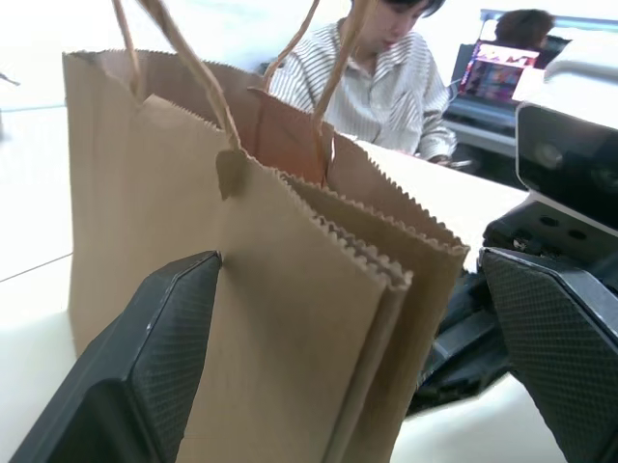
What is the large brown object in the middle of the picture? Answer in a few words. A paper bag with handles.
Need depth of point 174,409 from the camera. Roughly 67 millimetres.
From this vantage point, how far off is the striped shirt at 387,88? Roughly 948 millimetres.
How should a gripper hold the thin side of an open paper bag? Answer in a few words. Gently, without crushing or tearing it.
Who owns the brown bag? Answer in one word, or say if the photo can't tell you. Unknown
quick check: point 206,279 or point 318,64 closer to cam? Point 206,279.
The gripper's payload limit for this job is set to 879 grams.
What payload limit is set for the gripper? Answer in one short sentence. The gripper's payload limit is 879 grams.
